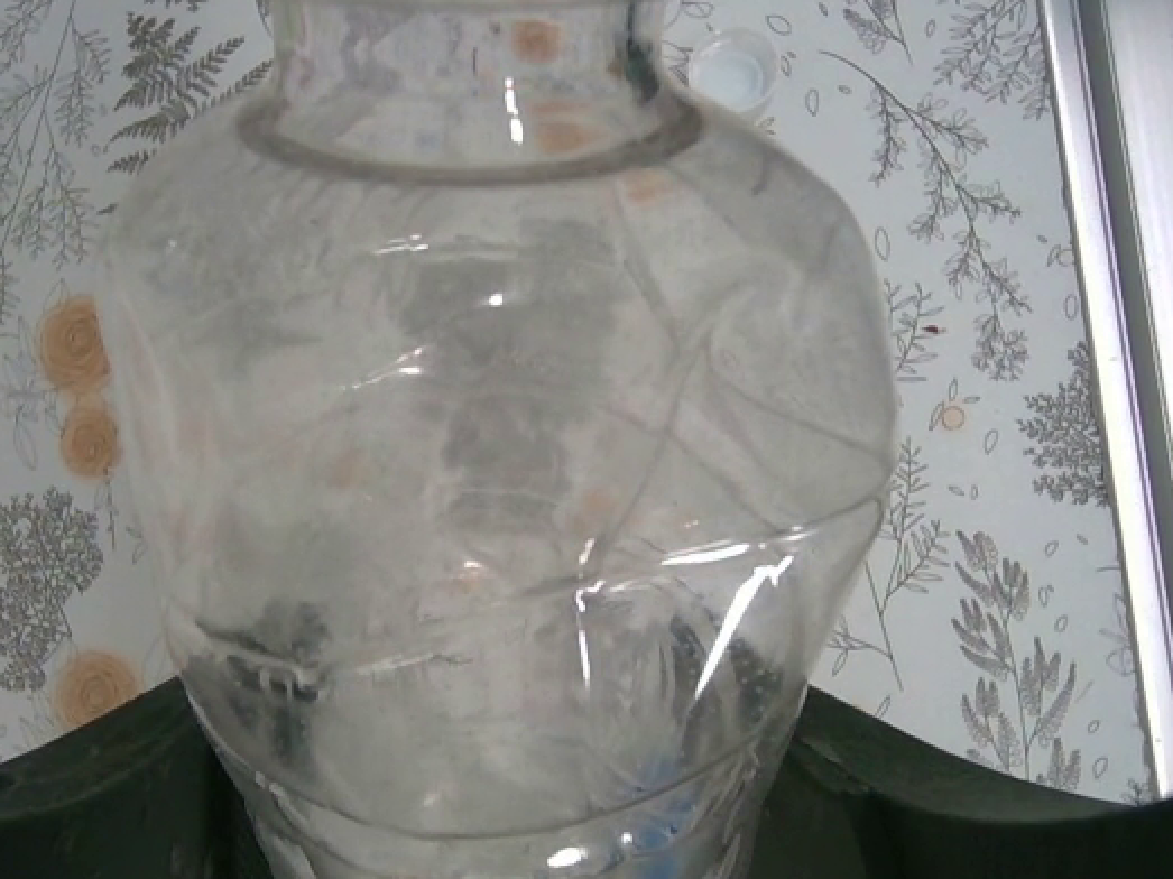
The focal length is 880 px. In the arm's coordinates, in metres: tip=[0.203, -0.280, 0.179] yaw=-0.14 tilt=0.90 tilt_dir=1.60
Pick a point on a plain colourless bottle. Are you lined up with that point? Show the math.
Plain colourless bottle: at (499, 489)
Going straight down, the gripper lands at: (602, 571)
Error right in the image ~ -0.038 m
Error up in the image ~ 0.030 m
Image right, in the arm's axes = (cos(yaw), sin(yaw)) = (cos(-0.14), sin(-0.14)) = (0.990, -0.140)
Image up, in the arm's axes = (-sin(yaw), cos(yaw)) = (0.140, 0.990)
Move = error right * image right + error up * image up = -0.038 * (0.990, -0.140) + 0.030 * (0.140, 0.990) = (-0.033, 0.035) m
New position = tip + move = (0.203, -0.280) + (-0.033, 0.035) = (0.170, -0.245) m
Length of the move = sqrt((-0.033)**2 + 0.035**2) = 0.048 m
Lined up (within 0.02 m)? 0.048 >= 0.02, so no
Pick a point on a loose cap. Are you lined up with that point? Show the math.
Loose cap: at (736, 68)
Going straight down, the gripper lands at: (602, 571)
Error right in the image ~ 0.049 m
Error up in the image ~ 0.179 m
Image right, in the arm's axes = (cos(yaw), sin(yaw)) = (cos(-0.14), sin(-0.14)) = (0.990, -0.140)
Image up, in the arm's axes = (-sin(yaw), cos(yaw)) = (0.140, 0.990)
Move = error right * image right + error up * image up = 0.049 * (0.990, -0.140) + 0.179 * (0.140, 0.990) = (0.074, 0.170) m
New position = tip + move = (0.203, -0.280) + (0.074, 0.170) = (0.277, -0.110) m
Length of the move = sqrt(0.074**2 + 0.170**2) = 0.185 m
Lined up (within 0.02 m)? 0.185 >= 0.02, so no
